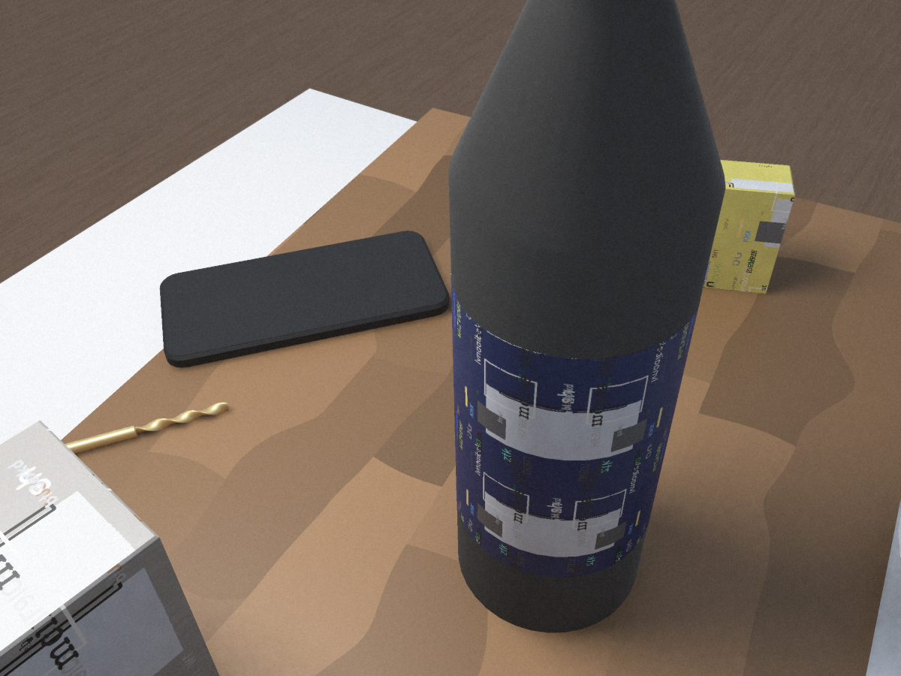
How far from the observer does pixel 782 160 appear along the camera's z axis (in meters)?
1.98

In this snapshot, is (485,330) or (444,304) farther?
(444,304)

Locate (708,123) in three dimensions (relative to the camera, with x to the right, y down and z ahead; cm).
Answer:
(6.6, -5.5, 22.2)

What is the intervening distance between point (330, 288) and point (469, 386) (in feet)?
0.75

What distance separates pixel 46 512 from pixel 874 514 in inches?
12.91

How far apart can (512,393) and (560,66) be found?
0.10 metres

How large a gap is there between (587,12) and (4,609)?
0.673 feet

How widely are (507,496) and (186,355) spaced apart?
22.6cm

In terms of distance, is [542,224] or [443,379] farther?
[443,379]

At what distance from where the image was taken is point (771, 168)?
0.46 metres

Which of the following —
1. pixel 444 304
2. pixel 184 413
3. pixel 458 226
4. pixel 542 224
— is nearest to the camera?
pixel 542 224

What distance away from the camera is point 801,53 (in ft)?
7.80

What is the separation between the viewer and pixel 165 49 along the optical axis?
2.48 meters

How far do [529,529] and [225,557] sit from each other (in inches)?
5.70

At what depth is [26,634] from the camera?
21.6 cm

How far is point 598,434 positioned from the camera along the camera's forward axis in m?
0.26

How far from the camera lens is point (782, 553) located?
1.192 feet

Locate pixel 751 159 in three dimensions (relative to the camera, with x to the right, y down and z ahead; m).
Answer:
(0.690, -0.409, 1.984)

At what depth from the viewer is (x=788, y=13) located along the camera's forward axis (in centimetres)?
257.5

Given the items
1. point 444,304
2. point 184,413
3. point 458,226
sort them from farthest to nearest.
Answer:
1. point 444,304
2. point 184,413
3. point 458,226

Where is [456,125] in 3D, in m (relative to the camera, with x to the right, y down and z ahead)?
(0.004, -0.155, 0.631)

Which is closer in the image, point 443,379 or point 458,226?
point 458,226

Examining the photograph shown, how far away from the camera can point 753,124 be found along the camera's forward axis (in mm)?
2101
